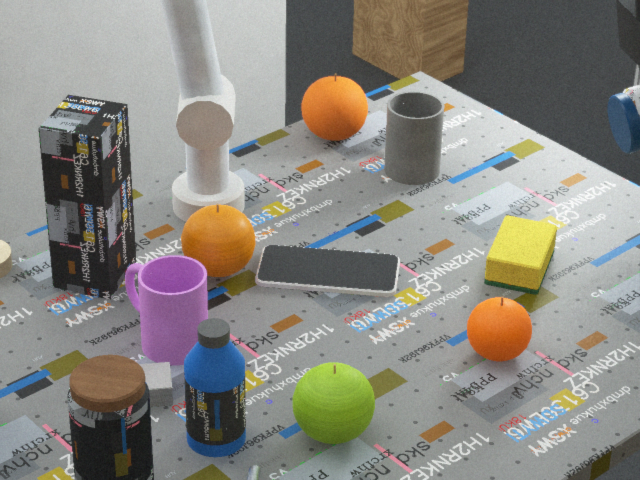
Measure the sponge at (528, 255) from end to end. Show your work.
Actual size ≈ 6.8 cm
Edges: (491, 248), (550, 260)
Size in pixels = √((550 − 491)² + (260 − 248)²) = 60 px
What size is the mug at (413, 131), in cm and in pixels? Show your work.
Actual size ≈ 11.5 cm
Edges: (411, 184), (416, 91)
Size in pixels = √((416 − 411)² + (184 − 91)²) = 93 px
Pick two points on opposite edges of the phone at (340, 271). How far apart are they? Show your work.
Actual size ≈ 15.6 cm
Edges: (259, 265), (397, 276)
Size in pixels = √((397 − 259)² + (276 − 265)²) = 138 px
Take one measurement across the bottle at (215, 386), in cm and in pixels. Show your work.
Actual size ≈ 5.5 cm
Edges: (185, 388), (244, 386)
Size in pixels = √((244 − 185)² + (388 − 386)²) = 59 px
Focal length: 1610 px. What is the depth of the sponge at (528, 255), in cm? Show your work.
Depth = focal length × actual size ÷ size in pixels = 1610 × 6.8 ÷ 60 = 182.5 cm
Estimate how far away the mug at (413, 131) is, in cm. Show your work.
Depth = focal length × actual size ÷ size in pixels = 1610 × 11.5 ÷ 93 = 199.1 cm
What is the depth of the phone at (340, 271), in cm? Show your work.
Depth = focal length × actual size ÷ size in pixels = 1610 × 15.6 ÷ 138 = 182.0 cm
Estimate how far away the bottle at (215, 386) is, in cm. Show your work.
Depth = focal length × actual size ÷ size in pixels = 1610 × 5.5 ÷ 59 = 150.1 cm
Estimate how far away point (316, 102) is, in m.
2.00
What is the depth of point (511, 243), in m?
1.79
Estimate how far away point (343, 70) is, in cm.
362.4
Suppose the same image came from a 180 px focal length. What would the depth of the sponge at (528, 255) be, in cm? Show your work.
Depth = focal length × actual size ÷ size in pixels = 180 × 6.8 ÷ 60 = 20.4 cm
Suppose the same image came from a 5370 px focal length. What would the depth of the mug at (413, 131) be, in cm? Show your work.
Depth = focal length × actual size ÷ size in pixels = 5370 × 11.5 ÷ 93 = 664.0 cm
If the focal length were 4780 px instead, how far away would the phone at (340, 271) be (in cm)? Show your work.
Depth = focal length × actual size ÷ size in pixels = 4780 × 15.6 ÷ 138 = 540.3 cm
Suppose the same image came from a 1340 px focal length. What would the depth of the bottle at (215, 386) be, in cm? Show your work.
Depth = focal length × actual size ÷ size in pixels = 1340 × 5.5 ÷ 59 = 124.9 cm
